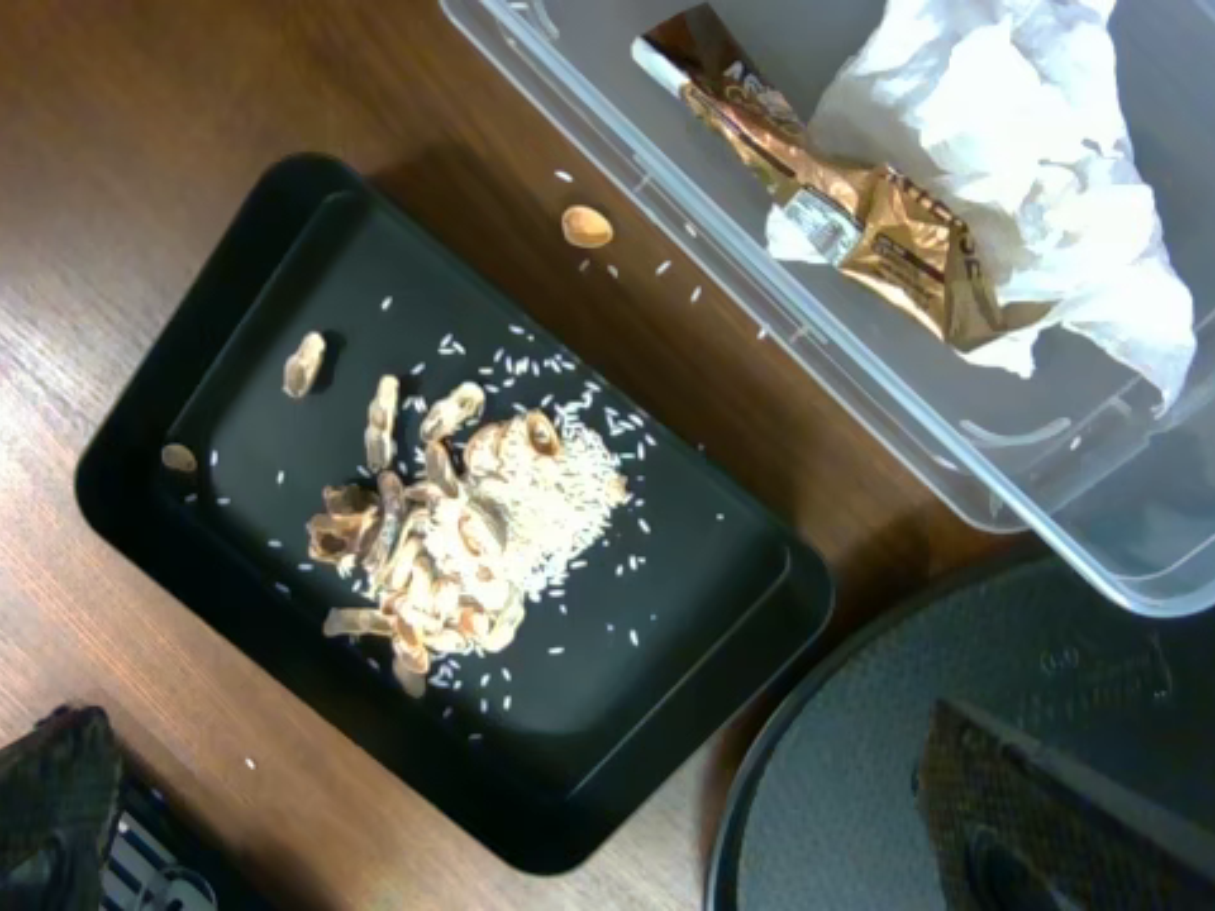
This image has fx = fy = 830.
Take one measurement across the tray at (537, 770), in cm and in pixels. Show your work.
Actual size ≈ 27.4 cm
Edges: (178, 314), (703, 741)
Size in the image = √((703 - 178)² + (741 - 314)²) = 677 px
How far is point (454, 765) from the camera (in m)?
0.374
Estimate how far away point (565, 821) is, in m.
0.371
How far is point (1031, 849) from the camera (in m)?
0.075
